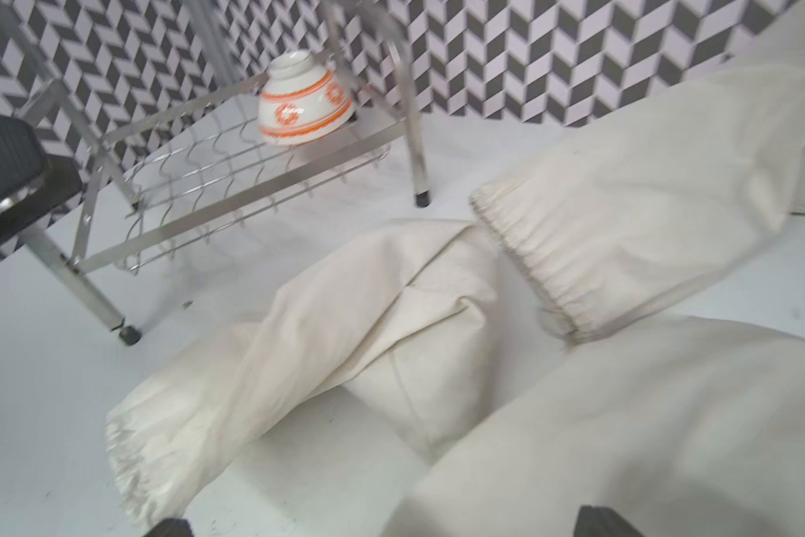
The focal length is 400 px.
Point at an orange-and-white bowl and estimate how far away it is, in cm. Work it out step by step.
Position in the image: (306, 105)
Edge pixels: (258, 117), (335, 79)
Apparent span = √((335 - 258)² + (117 - 79)²) = 86 px
Real span ≈ 9.6 cm
Distance = focal length · real span / apparent span = 400 · 9.6 / 86 = 44.7 cm
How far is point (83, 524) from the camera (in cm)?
27.3
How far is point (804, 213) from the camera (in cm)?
29.2
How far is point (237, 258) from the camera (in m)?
0.414
